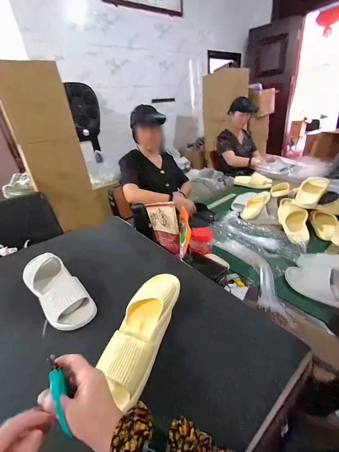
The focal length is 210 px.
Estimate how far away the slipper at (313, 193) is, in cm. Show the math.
Opposite edges: (318, 177), (303, 208)
True size across the view ≈ 16.2 cm
Apparent size = sqrt((318 - 303)^2 + (208 - 177)^2) = 34 px
Distance = focal length * true size / apparent size = 210 * 16.2 / 34 = 100.1 cm
